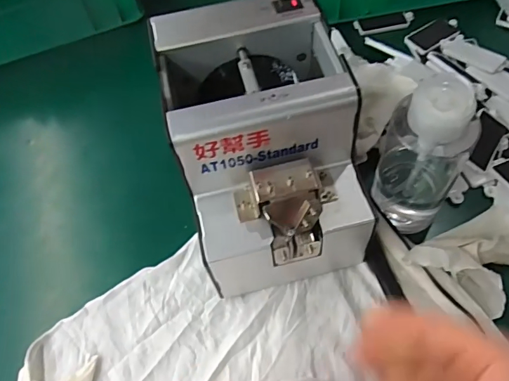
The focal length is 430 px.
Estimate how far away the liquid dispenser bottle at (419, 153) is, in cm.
33.5
